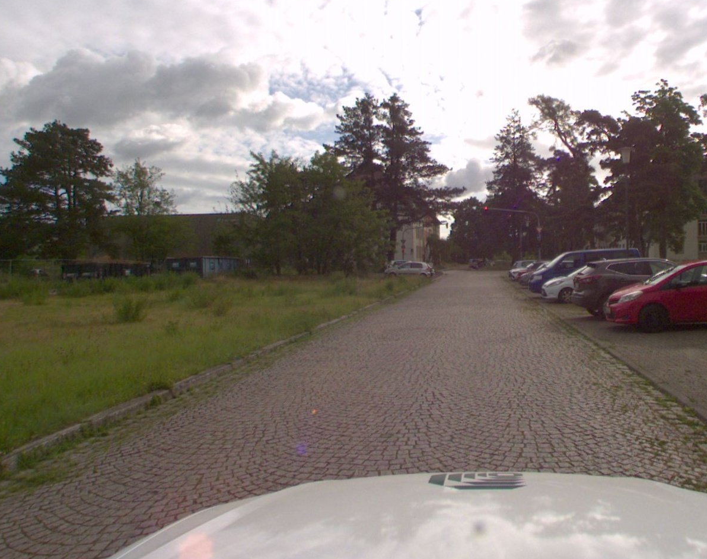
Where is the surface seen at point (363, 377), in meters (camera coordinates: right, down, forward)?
(0.21, 1.29, 7.89)

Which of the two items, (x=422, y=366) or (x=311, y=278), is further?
(x=311, y=278)

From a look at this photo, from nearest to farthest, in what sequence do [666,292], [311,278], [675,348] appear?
[675,348] < [666,292] < [311,278]

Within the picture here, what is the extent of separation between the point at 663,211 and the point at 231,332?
2105 inches

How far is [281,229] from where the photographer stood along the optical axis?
49.0m

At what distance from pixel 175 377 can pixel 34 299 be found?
18268 millimetres

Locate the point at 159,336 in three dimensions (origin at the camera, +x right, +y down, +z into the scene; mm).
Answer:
(-3759, 1119, 12830)

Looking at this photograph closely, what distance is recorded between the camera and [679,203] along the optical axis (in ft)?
176

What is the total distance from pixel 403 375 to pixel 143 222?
7250 centimetres

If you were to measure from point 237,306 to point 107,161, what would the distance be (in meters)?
70.9

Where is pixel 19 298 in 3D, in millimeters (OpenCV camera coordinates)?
(-13110, 687, 26746)

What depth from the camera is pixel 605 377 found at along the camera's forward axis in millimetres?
7239

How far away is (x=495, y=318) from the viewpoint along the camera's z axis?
14448 mm

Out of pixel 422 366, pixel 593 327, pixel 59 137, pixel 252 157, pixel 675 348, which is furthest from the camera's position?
pixel 59 137

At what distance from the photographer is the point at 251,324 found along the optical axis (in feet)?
46.2

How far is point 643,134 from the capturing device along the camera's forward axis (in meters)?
43.0

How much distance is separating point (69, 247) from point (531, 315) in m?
73.1

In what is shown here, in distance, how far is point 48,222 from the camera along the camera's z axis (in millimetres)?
78233

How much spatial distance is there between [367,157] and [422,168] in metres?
10.2

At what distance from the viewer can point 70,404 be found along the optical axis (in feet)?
22.4

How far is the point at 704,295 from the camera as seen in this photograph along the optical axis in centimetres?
1088

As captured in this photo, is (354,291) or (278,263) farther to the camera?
(278,263)
